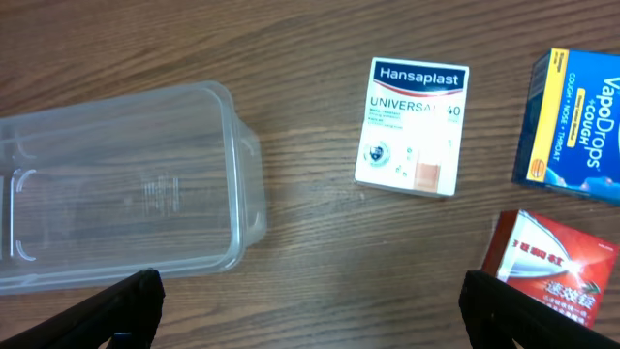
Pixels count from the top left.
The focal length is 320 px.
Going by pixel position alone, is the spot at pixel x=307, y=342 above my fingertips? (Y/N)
N.

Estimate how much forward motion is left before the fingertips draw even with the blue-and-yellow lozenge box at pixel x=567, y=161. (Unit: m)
~0.154 m.

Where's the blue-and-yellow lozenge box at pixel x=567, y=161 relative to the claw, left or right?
Right.

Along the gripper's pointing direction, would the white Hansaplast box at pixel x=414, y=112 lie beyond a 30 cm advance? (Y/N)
N.

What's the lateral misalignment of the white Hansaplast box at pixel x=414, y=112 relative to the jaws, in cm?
Right 8.7 cm.

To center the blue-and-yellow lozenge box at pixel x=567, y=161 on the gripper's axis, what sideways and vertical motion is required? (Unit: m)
Right 0.201 m, then down 0.021 m.

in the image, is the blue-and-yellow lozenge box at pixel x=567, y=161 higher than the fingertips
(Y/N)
Y.

